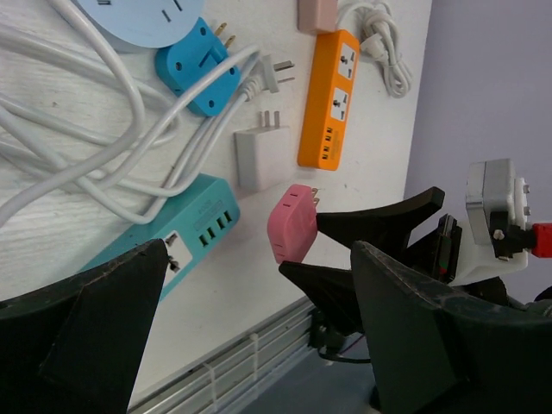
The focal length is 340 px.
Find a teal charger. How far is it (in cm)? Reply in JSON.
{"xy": [194, 219], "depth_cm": 27.0}
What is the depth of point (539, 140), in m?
0.61
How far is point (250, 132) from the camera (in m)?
0.32
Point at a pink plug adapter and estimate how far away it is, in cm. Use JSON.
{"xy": [291, 220], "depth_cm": 26.5}
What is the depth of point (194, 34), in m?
0.25
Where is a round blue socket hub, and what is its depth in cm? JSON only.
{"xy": [133, 25], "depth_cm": 20.4}
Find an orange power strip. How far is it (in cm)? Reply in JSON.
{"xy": [336, 52], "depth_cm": 37.6}
